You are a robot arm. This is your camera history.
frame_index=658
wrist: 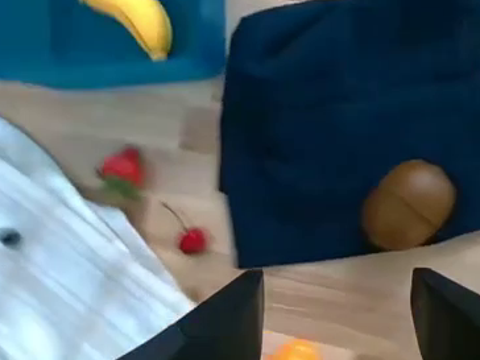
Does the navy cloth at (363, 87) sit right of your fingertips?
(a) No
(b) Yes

b

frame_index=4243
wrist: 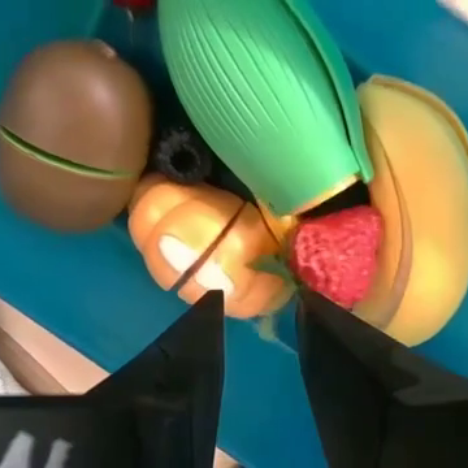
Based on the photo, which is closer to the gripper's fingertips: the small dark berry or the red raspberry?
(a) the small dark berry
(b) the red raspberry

b

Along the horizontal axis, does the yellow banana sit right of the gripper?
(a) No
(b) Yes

b

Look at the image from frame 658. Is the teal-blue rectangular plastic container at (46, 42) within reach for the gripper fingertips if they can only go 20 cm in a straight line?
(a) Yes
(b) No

b

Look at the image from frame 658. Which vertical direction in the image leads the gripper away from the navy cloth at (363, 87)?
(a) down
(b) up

a

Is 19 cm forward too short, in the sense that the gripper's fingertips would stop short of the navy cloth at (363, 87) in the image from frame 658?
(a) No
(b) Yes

b

